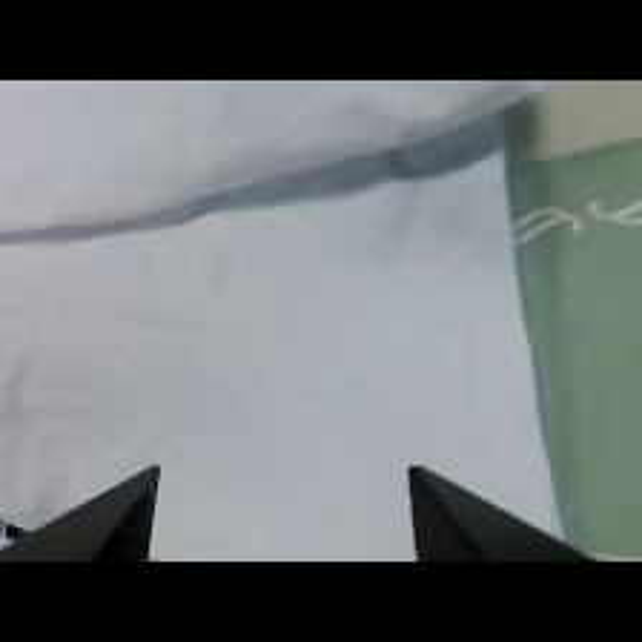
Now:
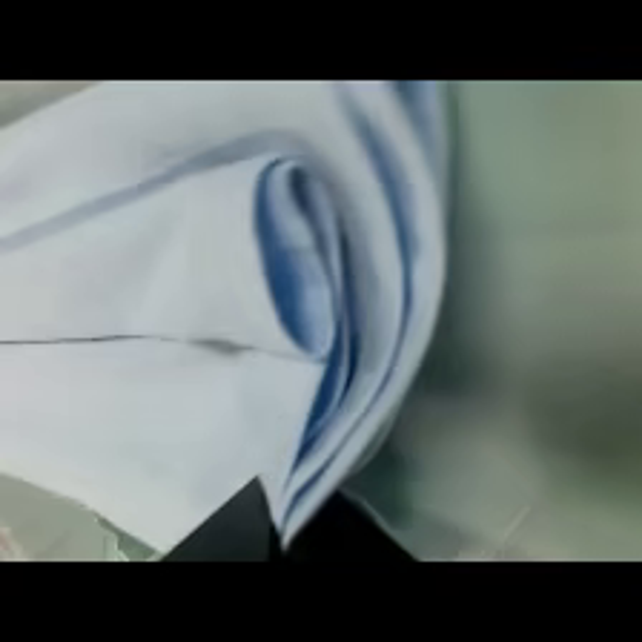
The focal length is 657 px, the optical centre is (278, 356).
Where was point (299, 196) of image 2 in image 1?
out of view
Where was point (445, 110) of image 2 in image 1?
out of view
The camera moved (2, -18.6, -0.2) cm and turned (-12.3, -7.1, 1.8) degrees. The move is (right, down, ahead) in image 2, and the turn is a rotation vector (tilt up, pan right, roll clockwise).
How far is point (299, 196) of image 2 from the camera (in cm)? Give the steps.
Match in image 1: out of view, so can't triangulate
Depth ~ 15.0 cm
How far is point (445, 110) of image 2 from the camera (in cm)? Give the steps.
Match in image 1: out of view, so can't triangulate
Depth ~ 11.7 cm
